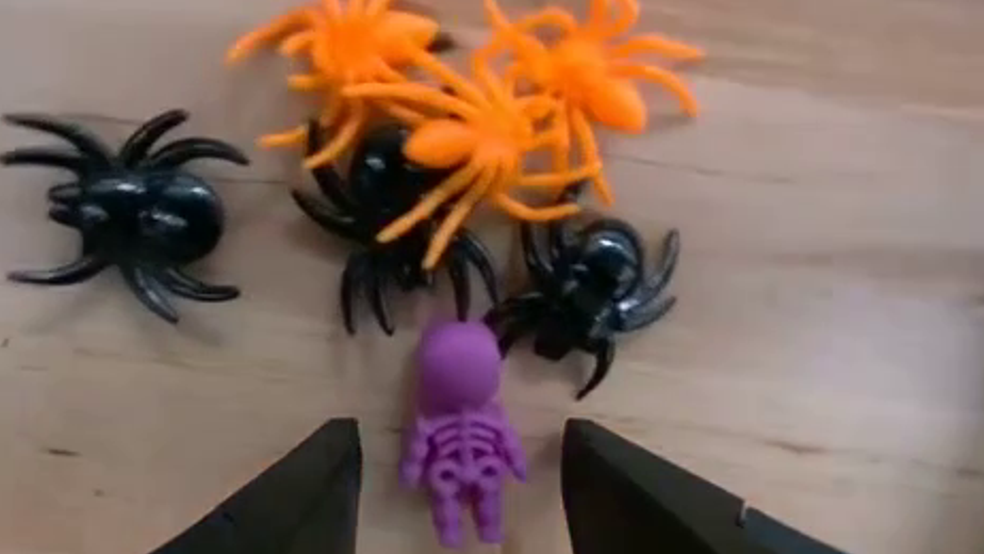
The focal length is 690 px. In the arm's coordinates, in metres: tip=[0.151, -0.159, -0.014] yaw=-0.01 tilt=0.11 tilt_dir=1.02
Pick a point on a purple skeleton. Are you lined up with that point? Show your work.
Purple skeleton: at (458, 448)
Spot straight below the gripper: (469, 445)
Gap right in the image: about -0.004 m
Gap up in the image: about 0.005 m
Image right, in the arm's axes = (cos(yaw), sin(yaw)) = (cos(-0.01), sin(-0.01)) = (1.000, -0.010)
Image up, in the arm's axes = (-sin(yaw), cos(yaw)) = (0.010, 1.000)
Move = gap right * image right + gap up * image up = -0.004 * (1.000, -0.010) + 0.005 * (0.010, 1.000) = (-0.004, 0.005) m
Goal = tip + move = (0.151, -0.159) + (-0.004, 0.005) = (0.147, -0.154) m
Length of the move = sqrt((-0.004)^2 + 0.005^2) = 0.006 m
Lined up (within 0.02 m)? 0.006 < 0.02, so yes
